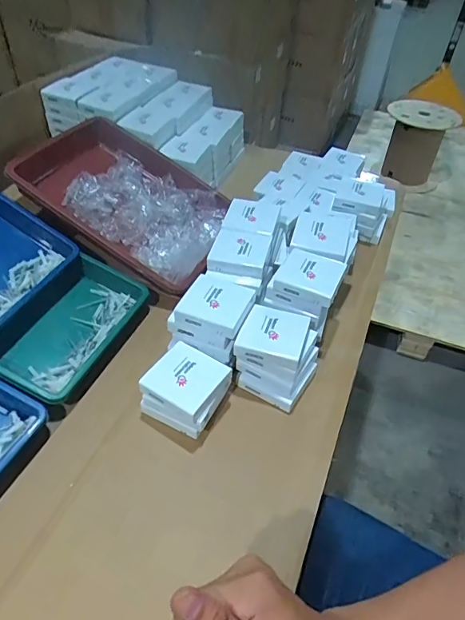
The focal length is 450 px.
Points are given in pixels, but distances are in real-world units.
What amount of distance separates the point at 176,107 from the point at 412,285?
1211mm

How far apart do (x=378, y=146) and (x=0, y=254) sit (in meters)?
2.350

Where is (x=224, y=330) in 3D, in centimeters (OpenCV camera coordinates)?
(-1.1, 2.6, 57.5)

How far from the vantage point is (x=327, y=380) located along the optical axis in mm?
664

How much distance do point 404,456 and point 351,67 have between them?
1883 millimetres

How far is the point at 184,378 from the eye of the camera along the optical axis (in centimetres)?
55.8

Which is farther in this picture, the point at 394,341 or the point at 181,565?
the point at 394,341

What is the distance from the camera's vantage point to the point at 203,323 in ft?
1.899

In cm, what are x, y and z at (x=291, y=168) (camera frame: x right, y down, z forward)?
(13.5, -32.5, 102.8)

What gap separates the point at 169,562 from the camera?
54.8 cm

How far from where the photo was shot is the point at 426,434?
4.971 feet

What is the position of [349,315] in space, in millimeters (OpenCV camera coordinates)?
(197, 10, 750)

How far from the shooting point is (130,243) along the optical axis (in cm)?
76.5

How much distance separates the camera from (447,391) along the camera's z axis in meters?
1.635

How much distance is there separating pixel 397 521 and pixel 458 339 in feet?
2.326

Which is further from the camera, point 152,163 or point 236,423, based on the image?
point 152,163

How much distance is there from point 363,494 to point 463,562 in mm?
1017

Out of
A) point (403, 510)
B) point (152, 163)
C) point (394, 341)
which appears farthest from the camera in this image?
point (394, 341)

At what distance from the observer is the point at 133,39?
1483mm

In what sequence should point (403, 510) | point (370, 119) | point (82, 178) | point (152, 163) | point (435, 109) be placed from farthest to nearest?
point (370, 119) > point (435, 109) > point (403, 510) > point (152, 163) > point (82, 178)

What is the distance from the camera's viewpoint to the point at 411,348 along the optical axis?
1631 mm

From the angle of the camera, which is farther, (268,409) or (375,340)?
(375,340)

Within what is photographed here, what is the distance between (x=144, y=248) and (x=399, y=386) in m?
1.205
